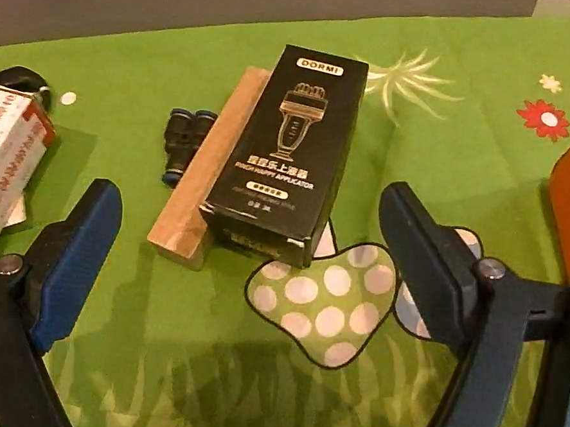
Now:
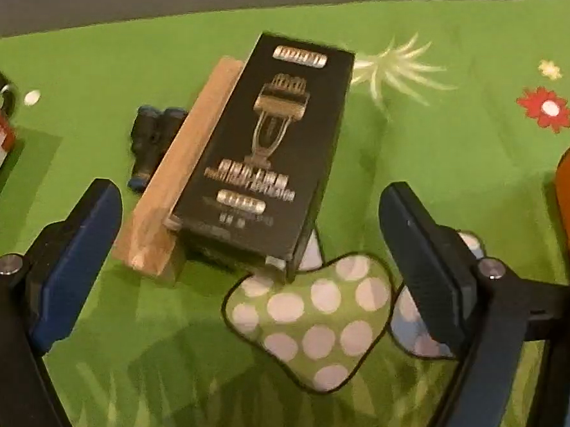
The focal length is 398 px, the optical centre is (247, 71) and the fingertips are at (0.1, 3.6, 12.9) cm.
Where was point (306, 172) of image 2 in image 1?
[323, 168]
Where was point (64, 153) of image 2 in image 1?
[100, 150]
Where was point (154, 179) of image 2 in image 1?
[187, 172]
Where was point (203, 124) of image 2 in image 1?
[233, 124]
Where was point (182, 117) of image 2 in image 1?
[213, 118]
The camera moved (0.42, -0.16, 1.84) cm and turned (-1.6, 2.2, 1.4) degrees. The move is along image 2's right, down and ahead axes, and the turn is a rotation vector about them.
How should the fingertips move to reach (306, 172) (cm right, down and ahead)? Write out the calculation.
Same point in image 1: (323, 168)
Lens distortion: small
Without the rotation = (323, 168) rotated by (1.6, -2.2, -1.4) degrees = (309, 154)
Disparity in y = 154 - 172 = -18 px
Pixels from centre = 154 - 71 = 83 px
Depth = (focal length × move down - pixels from centre × move ahead) / disparity = (398 × (-0.16) - 83 × 1.84) / (-18) = (-63.68 - 152.72) / (-18) = -216.4 / (-18) = 12.0 cm
Right of the camera ≈ 1.9 cm
Down from the camera ≈ 3.2 cm
Offset = (right, down, depth) - fingertips = (1.9, 3.2, 12.0) - (0.1, 3.6, 12.9) = (1.8, -0.4, -0.9) cm
Would closing now pinch that exact spot? yes
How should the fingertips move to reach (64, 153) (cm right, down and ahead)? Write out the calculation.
Same point in image 1: (100, 150)
Lens distortion: too large to triangulate
Depth by eye ≈ 16.2 cm
Right of the camera ≈ -8.2 cm
Down from the camera ≈ 3.6 cm
Offset = (right, down, depth) - fingertips = (-8.2, 3.6, 16.2) - (0.1, 3.6, 12.9) = (-8.3, 0.0, 3.3) cm
Would closing now pinch that exact spot? no
